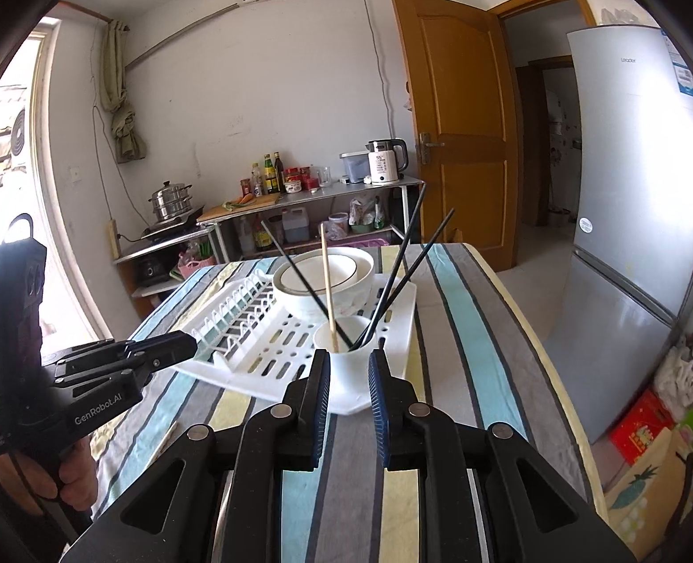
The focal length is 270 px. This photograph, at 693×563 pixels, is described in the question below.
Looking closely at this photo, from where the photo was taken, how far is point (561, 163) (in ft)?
7.708

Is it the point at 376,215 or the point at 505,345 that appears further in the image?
the point at 376,215

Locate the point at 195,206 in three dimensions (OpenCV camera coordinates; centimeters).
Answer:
(-103.0, -52.0, 160.7)

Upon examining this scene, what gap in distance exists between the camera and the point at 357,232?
171.3 cm

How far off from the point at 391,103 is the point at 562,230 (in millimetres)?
2503

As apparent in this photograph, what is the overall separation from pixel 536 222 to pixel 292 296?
323.3cm

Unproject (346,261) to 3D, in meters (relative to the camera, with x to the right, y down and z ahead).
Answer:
(0.001, -0.032, 0.432)

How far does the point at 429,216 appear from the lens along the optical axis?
1534 millimetres

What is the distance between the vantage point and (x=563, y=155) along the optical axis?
7.588 feet

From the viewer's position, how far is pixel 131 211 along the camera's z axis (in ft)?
4.512

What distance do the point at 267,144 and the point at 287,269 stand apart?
1442 mm

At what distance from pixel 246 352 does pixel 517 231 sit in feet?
6.508

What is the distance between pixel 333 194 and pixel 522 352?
1.166 metres

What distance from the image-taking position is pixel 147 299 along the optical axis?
146.0cm

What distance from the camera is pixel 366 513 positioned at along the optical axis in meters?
0.169

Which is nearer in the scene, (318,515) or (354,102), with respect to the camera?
(318,515)

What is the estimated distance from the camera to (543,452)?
0.571ft

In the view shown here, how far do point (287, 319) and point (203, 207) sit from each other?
4.736 feet

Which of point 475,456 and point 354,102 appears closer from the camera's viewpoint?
point 475,456

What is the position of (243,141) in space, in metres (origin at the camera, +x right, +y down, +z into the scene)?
(-0.653, -0.901, 1.491)

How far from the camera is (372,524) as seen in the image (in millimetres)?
158

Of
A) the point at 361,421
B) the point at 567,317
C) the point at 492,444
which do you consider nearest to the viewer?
the point at 492,444

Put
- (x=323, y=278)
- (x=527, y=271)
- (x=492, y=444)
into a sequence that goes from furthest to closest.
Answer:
(x=527, y=271), (x=323, y=278), (x=492, y=444)
